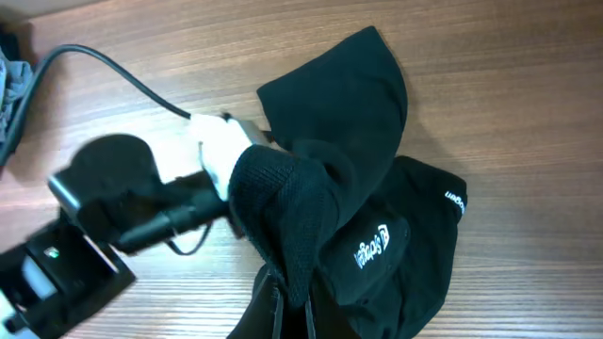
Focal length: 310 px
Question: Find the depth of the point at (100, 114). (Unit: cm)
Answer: Approx. 53.4 centimeters

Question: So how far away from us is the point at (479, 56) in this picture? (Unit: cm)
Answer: Approx. 41.7 centimeters

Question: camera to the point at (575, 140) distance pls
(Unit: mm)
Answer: Approx. 378 millimeters

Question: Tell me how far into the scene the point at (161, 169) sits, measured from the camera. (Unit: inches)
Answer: Approx. 19.3 inches

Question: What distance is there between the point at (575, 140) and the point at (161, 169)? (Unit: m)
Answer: Approx. 0.578 meters

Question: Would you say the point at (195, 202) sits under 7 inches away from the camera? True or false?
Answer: False

